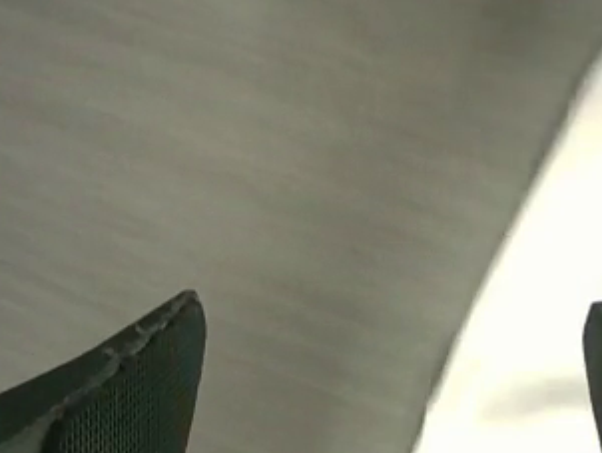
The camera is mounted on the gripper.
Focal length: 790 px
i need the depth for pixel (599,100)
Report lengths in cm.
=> Approximately 19.9 cm.
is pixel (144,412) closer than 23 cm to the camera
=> Yes
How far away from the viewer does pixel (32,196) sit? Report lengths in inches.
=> Roughly 11.5 in from the viewpoint.
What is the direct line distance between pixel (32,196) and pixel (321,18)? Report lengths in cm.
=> Estimated: 13.1 cm.
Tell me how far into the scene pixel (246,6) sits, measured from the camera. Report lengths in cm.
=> I'd estimate 22.6 cm.
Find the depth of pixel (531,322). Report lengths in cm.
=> About 23.8 cm from the camera.
